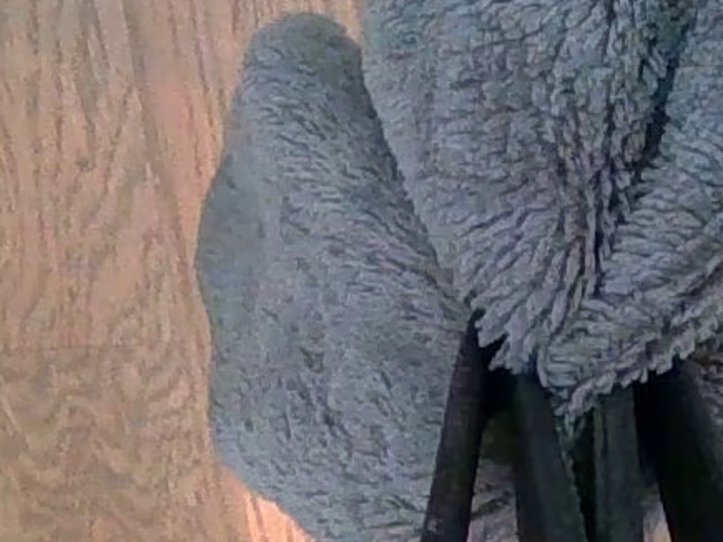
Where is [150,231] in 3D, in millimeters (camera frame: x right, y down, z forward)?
(-87, -15, 471)

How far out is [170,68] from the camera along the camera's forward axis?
45.1cm

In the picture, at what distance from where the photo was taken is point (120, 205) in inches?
18.44

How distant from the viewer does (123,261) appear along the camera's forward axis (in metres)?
0.48

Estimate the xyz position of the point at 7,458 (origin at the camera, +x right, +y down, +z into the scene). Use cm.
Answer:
(-16.1, 8.7, 50.8)

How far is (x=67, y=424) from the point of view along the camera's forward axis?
50.0 centimetres

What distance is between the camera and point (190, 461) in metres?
0.50

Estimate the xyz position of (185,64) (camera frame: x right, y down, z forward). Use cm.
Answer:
(-6.9, -8.1, 44.9)

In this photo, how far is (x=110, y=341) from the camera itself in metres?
0.49

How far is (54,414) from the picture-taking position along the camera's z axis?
50.0cm

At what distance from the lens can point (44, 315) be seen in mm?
486

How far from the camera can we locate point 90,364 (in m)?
0.49
